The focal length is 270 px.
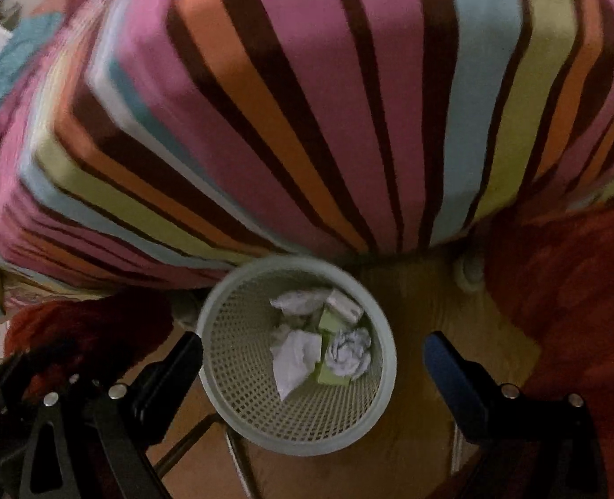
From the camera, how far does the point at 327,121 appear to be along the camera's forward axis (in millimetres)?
89

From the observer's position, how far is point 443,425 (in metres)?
0.407

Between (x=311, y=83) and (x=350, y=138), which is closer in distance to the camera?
(x=311, y=83)

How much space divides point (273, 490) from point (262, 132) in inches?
28.87

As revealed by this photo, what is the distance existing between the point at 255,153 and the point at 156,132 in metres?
0.040

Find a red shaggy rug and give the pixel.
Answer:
(585, 304)

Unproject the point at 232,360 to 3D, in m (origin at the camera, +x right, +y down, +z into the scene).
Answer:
(-0.108, 0.159, 0.361)

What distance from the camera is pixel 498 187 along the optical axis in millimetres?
131

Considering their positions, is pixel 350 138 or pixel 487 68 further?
pixel 350 138

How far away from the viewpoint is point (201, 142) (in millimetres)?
92

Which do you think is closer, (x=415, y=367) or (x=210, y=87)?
(x=210, y=87)

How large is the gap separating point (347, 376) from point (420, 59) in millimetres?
398

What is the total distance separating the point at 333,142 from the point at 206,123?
0.048 meters

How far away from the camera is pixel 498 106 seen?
75mm

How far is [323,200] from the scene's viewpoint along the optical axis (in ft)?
0.450

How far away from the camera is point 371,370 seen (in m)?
0.358

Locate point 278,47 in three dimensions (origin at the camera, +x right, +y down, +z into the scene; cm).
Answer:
(-0.9, -5.8, 6.2)

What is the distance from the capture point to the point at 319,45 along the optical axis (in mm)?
62
